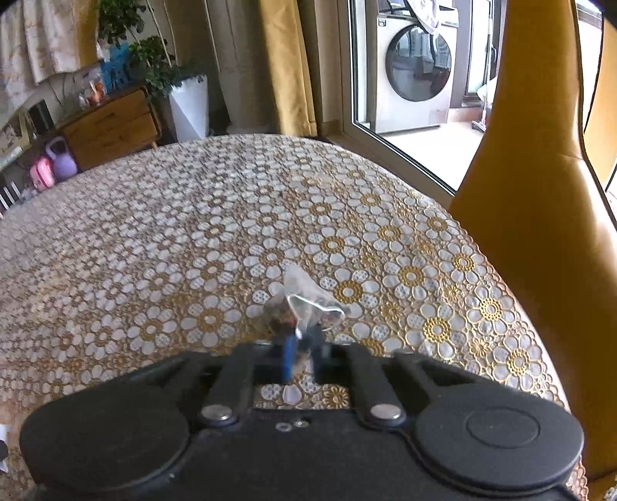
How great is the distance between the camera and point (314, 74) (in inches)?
44.15

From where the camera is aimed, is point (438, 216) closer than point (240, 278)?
No

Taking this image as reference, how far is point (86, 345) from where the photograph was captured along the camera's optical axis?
0.17 metres

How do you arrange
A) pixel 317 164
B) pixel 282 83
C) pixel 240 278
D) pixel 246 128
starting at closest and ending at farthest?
pixel 240 278 → pixel 317 164 → pixel 282 83 → pixel 246 128

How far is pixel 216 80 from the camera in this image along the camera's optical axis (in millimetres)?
1314

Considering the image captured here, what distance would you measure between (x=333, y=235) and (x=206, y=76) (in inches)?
58.02

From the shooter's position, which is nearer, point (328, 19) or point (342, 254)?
point (342, 254)

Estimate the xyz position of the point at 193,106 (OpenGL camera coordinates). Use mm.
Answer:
(-578, 826, -1275)

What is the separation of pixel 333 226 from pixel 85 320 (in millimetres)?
230

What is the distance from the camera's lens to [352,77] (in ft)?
3.50

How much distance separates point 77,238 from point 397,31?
4.869 feet

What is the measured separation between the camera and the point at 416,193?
259 millimetres

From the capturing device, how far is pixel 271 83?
1.11 metres

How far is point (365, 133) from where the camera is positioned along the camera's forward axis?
1.18 metres

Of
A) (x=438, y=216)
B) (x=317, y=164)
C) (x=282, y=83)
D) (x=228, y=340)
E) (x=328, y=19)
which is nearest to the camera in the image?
(x=228, y=340)

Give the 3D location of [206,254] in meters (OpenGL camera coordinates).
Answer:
(-0.079, 0.006, -0.226)

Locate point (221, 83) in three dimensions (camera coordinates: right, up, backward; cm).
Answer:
(-43.0, 94.8, -125.9)

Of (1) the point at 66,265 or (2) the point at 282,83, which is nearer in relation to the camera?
(1) the point at 66,265

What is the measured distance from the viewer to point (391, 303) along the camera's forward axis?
0.18 m

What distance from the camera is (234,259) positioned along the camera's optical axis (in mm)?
220

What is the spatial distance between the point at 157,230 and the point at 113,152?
1402 millimetres

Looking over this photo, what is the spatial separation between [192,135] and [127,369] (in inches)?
60.73

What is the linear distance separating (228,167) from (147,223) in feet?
0.38
